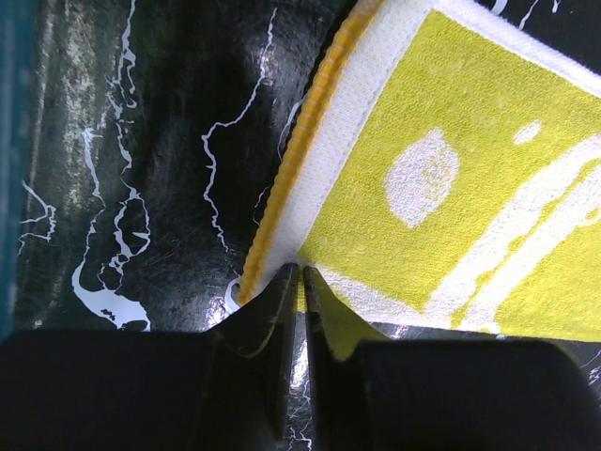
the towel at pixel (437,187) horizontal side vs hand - right
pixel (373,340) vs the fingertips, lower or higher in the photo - lower
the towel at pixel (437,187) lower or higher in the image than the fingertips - higher
